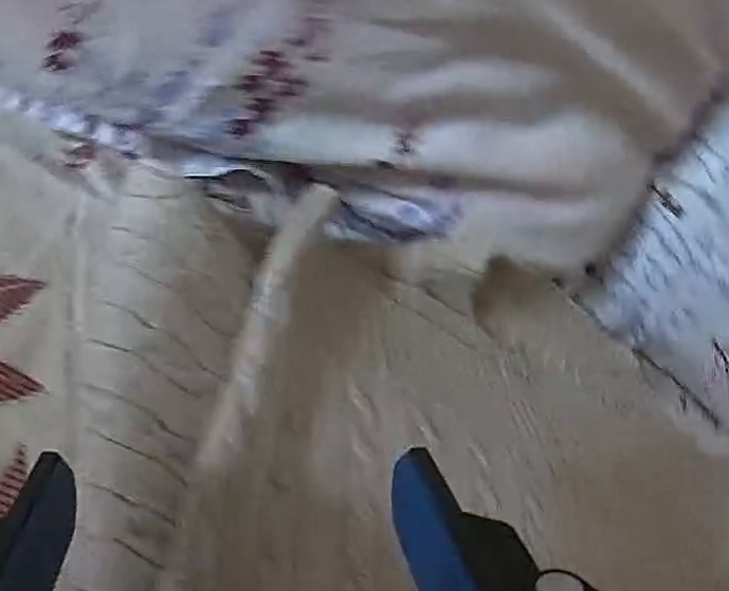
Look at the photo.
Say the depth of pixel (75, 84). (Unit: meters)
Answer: Its depth is about 0.188 meters.
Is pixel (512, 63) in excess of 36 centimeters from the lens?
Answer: no
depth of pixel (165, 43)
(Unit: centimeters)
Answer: Its depth is about 18.0 centimeters.
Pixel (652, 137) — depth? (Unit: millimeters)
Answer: 308 millimeters or so.
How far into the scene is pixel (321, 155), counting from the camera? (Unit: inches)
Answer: 9.0 inches, roughly.
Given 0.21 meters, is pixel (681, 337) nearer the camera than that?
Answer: no
